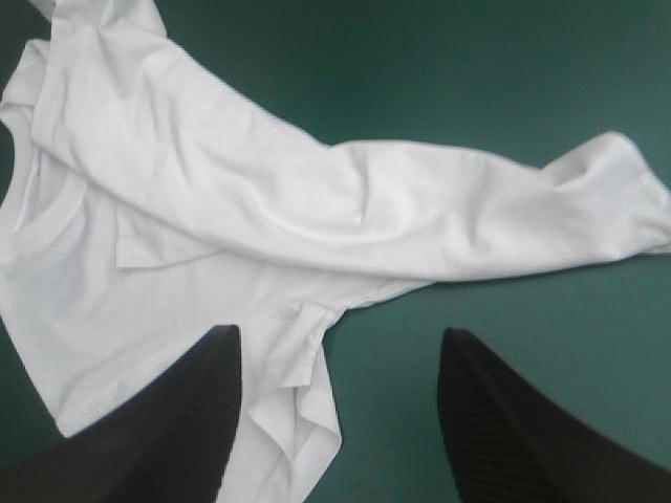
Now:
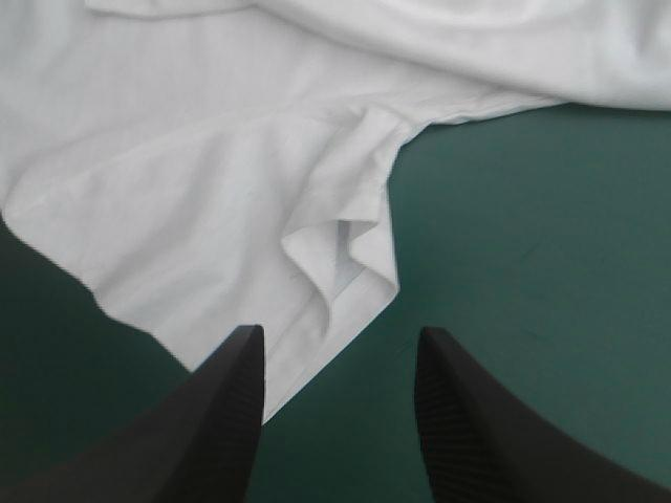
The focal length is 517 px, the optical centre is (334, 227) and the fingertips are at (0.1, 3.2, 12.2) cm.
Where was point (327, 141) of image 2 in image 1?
[280, 332]
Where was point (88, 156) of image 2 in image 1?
[116, 369]
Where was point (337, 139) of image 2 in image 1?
[285, 330]
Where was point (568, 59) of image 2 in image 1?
[428, 254]
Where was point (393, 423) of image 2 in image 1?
out of view
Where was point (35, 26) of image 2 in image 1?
[83, 284]
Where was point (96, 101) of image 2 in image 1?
[123, 329]
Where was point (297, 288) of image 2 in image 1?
[267, 450]
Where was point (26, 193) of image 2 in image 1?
[73, 403]
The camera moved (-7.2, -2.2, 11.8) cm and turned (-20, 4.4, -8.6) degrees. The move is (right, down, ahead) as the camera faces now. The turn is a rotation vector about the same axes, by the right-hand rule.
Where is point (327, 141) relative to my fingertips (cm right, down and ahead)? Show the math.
Same point in image 1: (280, 332)
Lens distortion: small
Without the rotation = (280, 332) rotated by (20, -4.4, 8.6) degrees = (238, 138)
Parallax in x = 238 - 327 = -89 px
Pixels from centre = 238 - 334 = -96 px
Depth = (focal length × move right - pixels from centre × move ahead) / parallax = (517 × (-7.2) - (-96) × 11.8) / (-89) = (-3722.4 - (-1132.8)) / (-89) = -2589.6 / (-89) = 29.1 cm
Right of the camera = (x - centre x) × depth / focal length = (327 - 334) × 29.1 / 517 = -0.4 cm
Down from the camera = (y - centre y) × depth / focal length = (141 - 227) × 29.1 / 517 = -4.8 cm
From the fingertips = (right, down, depth) - fingertips = (-0.4, -4.8, 29.1) - (0.1, 3.2, 12.2) = (-0.5, -8.0, 16.9) cm
Would closing now pinch that exact spot? no
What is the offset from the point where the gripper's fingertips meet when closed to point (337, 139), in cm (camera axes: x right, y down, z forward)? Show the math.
Same point in image 1: (285, 330)
Lens distortion: small
Without the rotation = (285, 330) rotated by (20, -4.4, 8.6) degrees = (243, 137)
Parallax in x = 243 - 337 = -94 px
Pixels from centre = 243 - 334 = -91 px
Depth = (focal length × move right - pixels from centre × move ahead) / parallax = (517 × (-7.2) - (-91) × 11.8) / (-94) = (-3722.4 - (-1073.8)) / (-94) = -2648.6 / (-94) = 28.2 cm
Right of the camera = (x - centre x) × depth / focal length = (337 - 334) × 28.2 / 517 = 0.2 cm
Down from the camera = (y - centre y) × depth / focal length = (139 - 227) × 28.2 / 517 = -4.8 cm
From the fingertips = (right, down, depth) - fingertips = (0.2, -4.8, 28.2) - (0.1, 3.2, 12.2) = (0.1, -8.0, 16.0) cm
Would closing now pinch that exact spot? no
